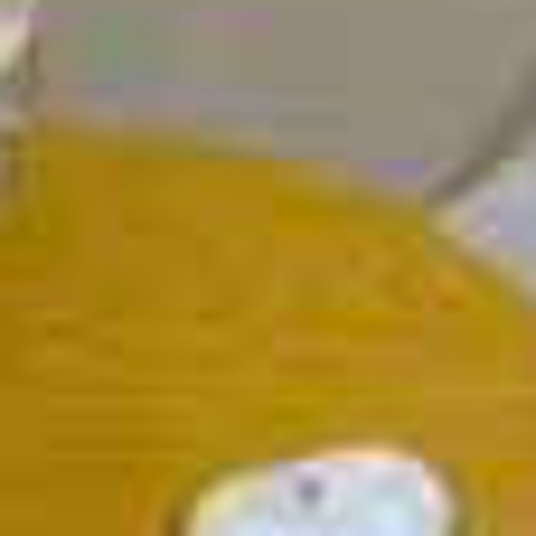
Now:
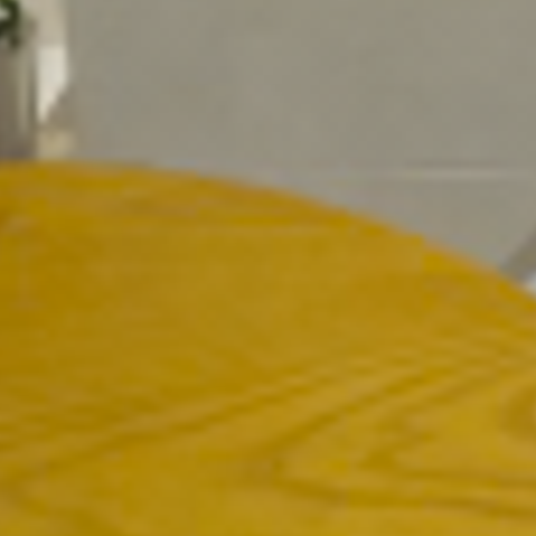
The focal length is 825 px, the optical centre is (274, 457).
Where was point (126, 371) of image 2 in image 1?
[126, 263]
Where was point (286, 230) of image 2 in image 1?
[232, 172]
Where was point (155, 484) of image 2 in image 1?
[152, 327]
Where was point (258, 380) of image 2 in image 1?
[216, 267]
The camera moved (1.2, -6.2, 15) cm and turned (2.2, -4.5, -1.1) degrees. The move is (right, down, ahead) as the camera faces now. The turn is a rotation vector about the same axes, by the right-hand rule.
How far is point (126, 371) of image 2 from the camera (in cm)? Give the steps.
Match in image 1: (126, 263)
Lens distortion: too large to triangulate
Depth: about 32.3 cm
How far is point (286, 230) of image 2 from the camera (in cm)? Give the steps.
Match in image 1: (232, 172)
Lens distortion: too large to triangulate
Depth: about 40.6 cm
